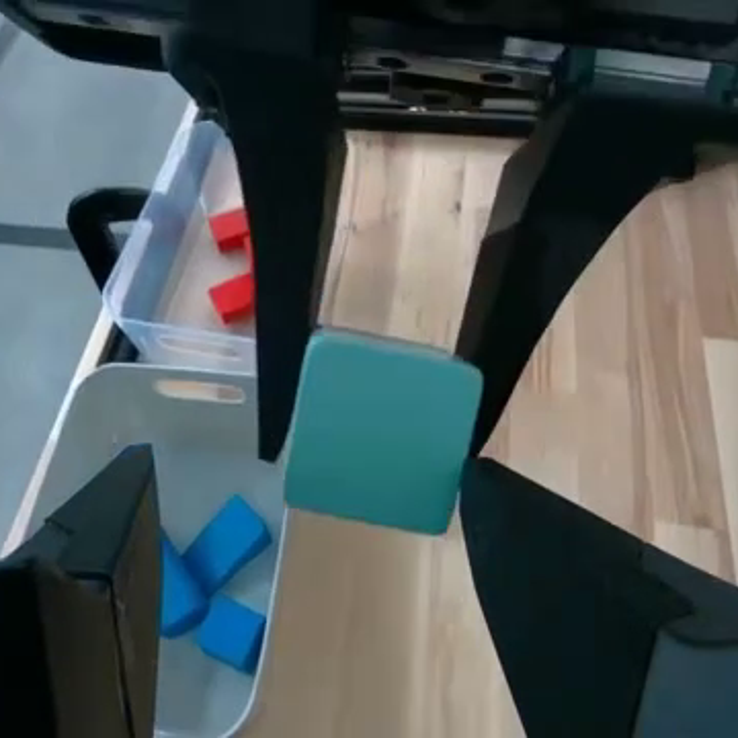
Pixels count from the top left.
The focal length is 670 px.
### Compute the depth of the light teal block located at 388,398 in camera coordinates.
109 mm

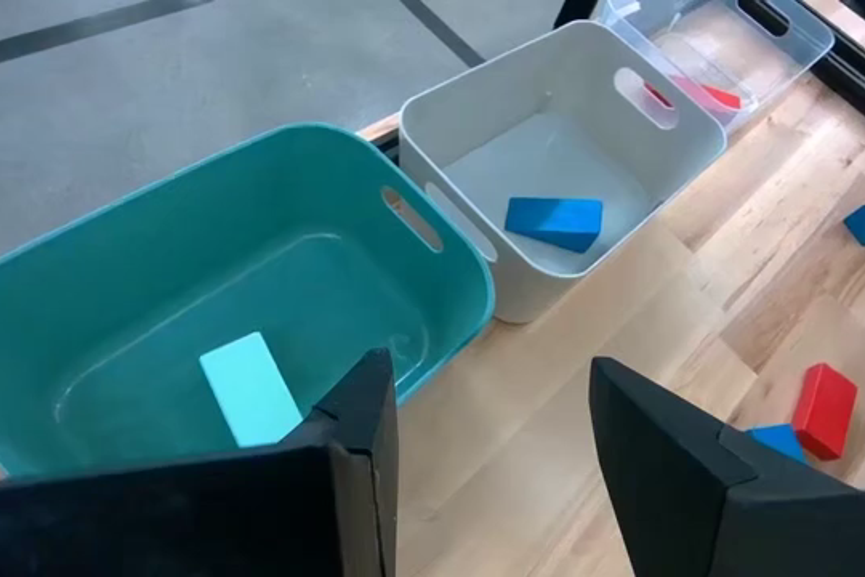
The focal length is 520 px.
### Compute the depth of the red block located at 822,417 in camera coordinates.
341 mm

